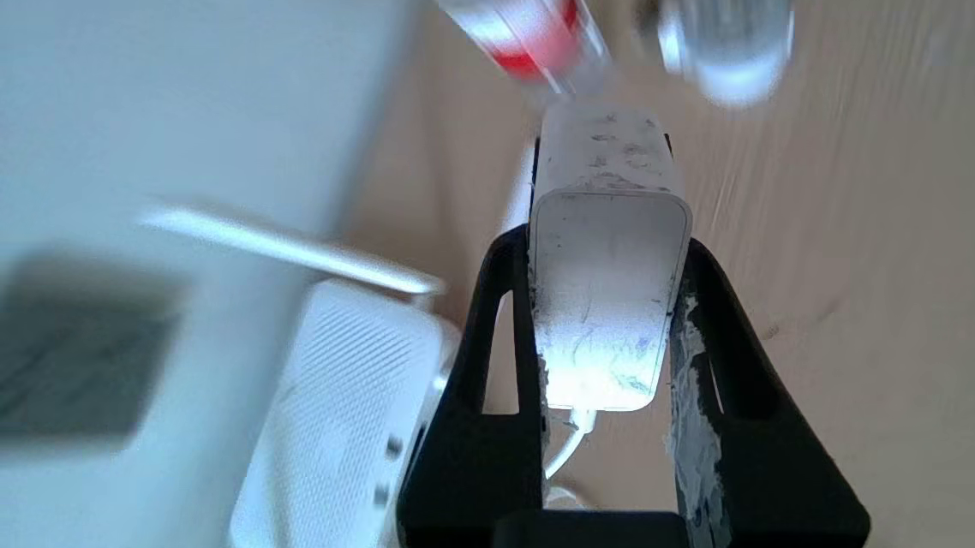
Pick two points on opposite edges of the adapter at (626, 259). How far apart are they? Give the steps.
Physical size ≈ 3.1 cm
Opposite edges: (528, 249), (683, 266)
Size in the image = √((683 − 528)² + (266 − 249)²) = 156 px
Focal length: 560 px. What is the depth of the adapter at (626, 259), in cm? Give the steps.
Depth = focal length × physical size ÷ size in the image = 560 × 3.1 ÷ 156 = 11.1 cm
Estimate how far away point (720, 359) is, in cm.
9.8
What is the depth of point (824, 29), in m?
0.32
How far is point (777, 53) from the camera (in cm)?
31.0
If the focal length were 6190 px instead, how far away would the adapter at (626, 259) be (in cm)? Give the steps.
Depth = focal length × physical size ÷ size in the image = 6190 × 3.1 ÷ 156 = 123.0 cm
